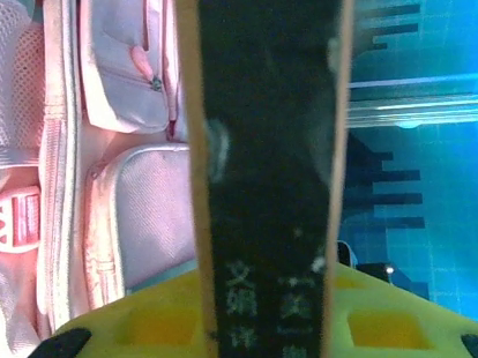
Query: Pushing the backpack at (66, 148) leftward: does that bring it nearer the image centre?
Result: no
Query: Should a centred tool travel away from or towards the right side of the frame to grab the backpack at (66, 148)?
Result: away from
